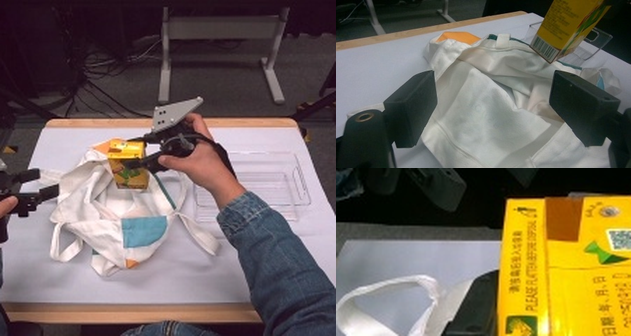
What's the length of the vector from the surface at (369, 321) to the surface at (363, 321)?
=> 0.4cm.
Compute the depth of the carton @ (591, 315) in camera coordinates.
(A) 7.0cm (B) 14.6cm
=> (A)
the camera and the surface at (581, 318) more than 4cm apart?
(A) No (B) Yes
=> (B)
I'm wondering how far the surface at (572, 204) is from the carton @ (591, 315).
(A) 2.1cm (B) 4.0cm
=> (B)
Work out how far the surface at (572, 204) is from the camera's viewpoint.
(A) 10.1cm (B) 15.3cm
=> (A)
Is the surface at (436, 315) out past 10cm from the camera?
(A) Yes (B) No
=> (A)
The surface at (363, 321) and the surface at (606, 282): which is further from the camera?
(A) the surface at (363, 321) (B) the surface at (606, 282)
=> (A)
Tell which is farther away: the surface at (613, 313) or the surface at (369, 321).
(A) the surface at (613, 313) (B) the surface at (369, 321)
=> (B)
